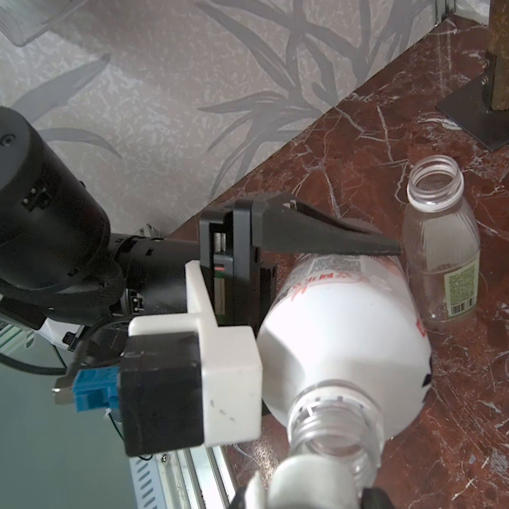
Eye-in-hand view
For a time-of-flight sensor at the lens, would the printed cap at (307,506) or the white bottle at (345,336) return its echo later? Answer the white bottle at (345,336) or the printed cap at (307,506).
the white bottle

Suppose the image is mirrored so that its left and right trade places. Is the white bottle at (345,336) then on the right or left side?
left

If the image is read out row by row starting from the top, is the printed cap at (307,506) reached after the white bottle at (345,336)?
yes

